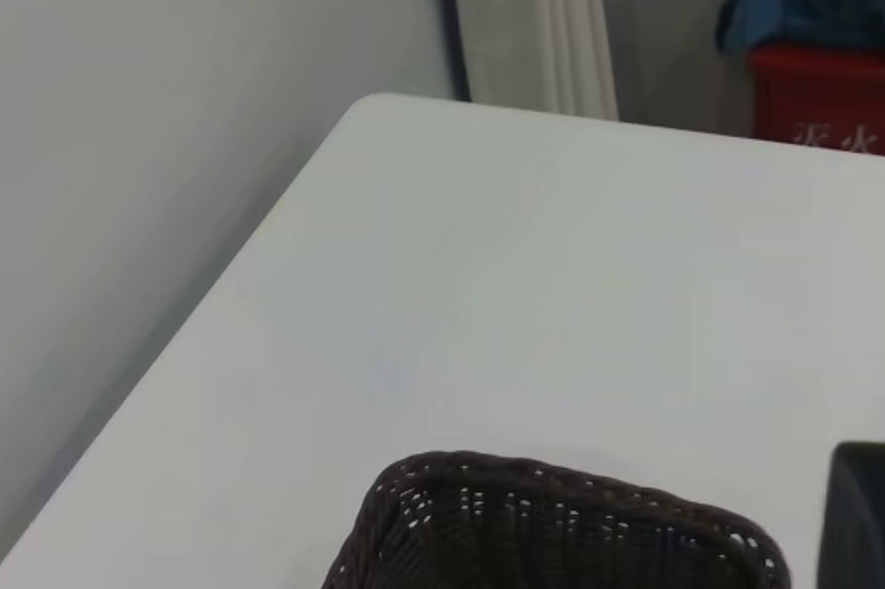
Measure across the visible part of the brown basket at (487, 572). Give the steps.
True size: about 20.7 cm
Opposite edges: (330, 572), (786, 572)
Apparent size = 786 - 330 = 456 px
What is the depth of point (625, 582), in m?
0.534
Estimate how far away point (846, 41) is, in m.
1.044
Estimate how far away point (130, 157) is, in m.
0.754
